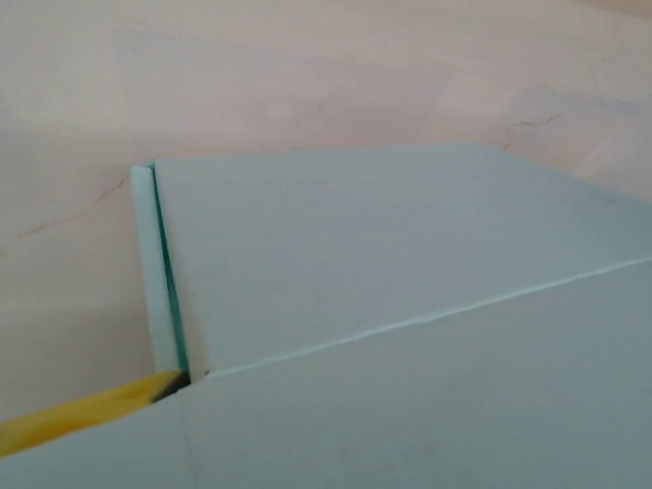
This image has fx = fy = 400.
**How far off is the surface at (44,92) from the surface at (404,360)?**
20.2 cm

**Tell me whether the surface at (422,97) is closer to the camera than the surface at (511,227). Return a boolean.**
false

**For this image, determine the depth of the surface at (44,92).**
18.6 cm

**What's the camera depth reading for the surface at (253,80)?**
23.0 cm

